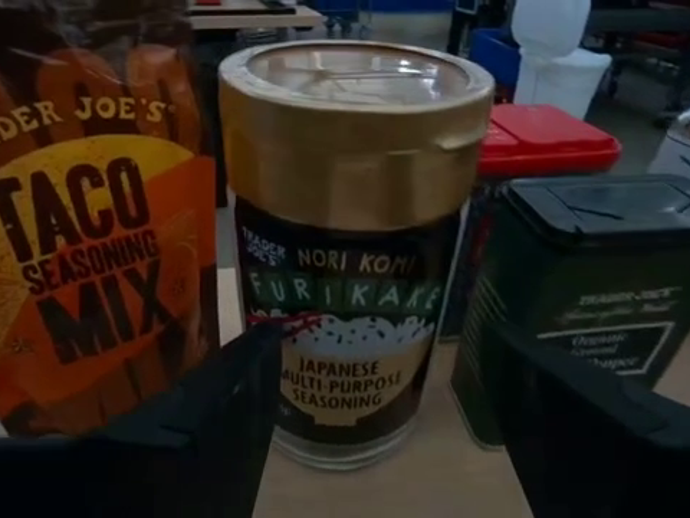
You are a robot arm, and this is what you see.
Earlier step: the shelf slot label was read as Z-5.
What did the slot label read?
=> The slot label read Z-5.
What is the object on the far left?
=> It is a packet of Trader Joe's taco seasoning mix.
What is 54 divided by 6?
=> 54 divided by 6 is 9.
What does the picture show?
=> A gripper is reaching toward a group of seasoning containers on a table, including a packet, a jar and a tin.
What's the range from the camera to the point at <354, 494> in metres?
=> Roughly 0.135 m.
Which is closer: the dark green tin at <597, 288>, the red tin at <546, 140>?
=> The dark green tin.
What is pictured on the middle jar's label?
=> A bowl of speckled white rice
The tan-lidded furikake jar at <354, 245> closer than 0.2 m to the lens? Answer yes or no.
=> Yes.
